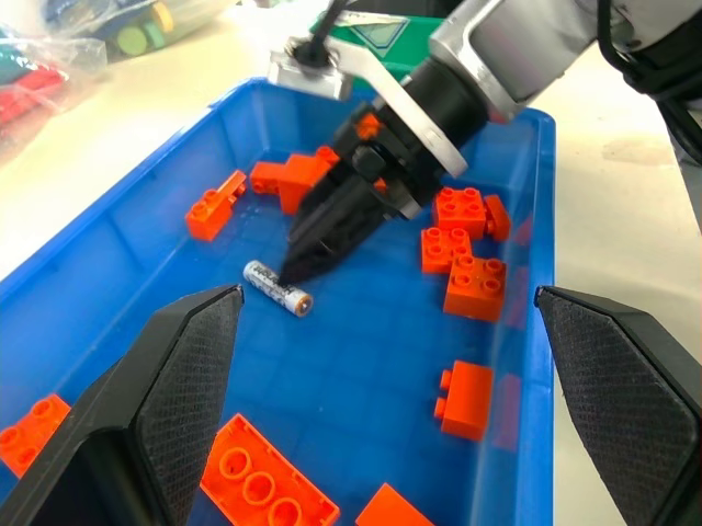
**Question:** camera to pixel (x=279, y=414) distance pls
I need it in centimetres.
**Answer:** Around 20.6 centimetres

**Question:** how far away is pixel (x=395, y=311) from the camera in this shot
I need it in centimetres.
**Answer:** Around 24.3 centimetres

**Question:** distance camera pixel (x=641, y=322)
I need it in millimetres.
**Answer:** Around 74 millimetres

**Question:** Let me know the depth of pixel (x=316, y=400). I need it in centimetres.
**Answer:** Around 21.1 centimetres

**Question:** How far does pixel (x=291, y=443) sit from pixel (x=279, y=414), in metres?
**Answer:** Around 0.015 metres

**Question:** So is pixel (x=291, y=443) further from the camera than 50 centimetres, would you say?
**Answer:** No

